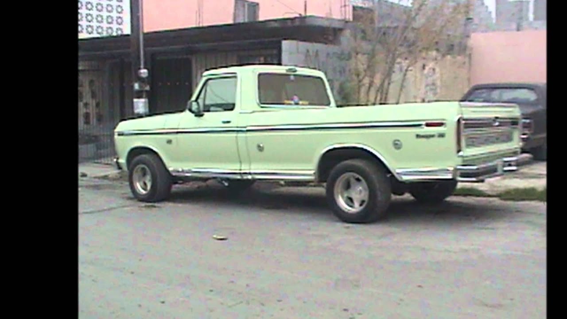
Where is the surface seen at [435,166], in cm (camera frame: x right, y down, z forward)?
(173, 8, 834)

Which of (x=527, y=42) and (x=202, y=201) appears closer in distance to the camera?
(x=202, y=201)

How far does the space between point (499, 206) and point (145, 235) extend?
4882 mm

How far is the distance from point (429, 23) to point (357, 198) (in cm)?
855

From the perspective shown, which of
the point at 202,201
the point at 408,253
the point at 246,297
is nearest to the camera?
the point at 246,297

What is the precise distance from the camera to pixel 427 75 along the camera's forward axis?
1888 cm

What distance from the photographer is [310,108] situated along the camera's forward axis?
10.6 metres

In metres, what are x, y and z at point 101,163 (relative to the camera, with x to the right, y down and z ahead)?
(-4.33, 0.09, 17.45)

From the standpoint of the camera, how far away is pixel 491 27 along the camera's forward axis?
71.2 ft

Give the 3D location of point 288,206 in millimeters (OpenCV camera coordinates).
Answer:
(68, 685, 10773)

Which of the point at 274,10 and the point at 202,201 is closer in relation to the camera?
the point at 202,201

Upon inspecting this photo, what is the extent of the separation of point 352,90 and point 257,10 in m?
8.81

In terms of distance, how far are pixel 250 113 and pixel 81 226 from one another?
8.84 feet

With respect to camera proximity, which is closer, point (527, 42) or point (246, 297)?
point (246, 297)

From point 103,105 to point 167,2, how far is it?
4136 millimetres

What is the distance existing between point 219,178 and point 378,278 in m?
4.58

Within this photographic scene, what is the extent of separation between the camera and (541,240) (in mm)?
7859

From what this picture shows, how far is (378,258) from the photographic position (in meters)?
7.18

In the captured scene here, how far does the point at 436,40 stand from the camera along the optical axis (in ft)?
56.3

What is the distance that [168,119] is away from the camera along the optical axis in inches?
436

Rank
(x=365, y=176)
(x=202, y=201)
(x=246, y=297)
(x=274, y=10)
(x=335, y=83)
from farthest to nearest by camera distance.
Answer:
(x=274, y=10), (x=335, y=83), (x=202, y=201), (x=365, y=176), (x=246, y=297)

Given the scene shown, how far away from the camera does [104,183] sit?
1427 centimetres

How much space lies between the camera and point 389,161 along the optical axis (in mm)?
8703
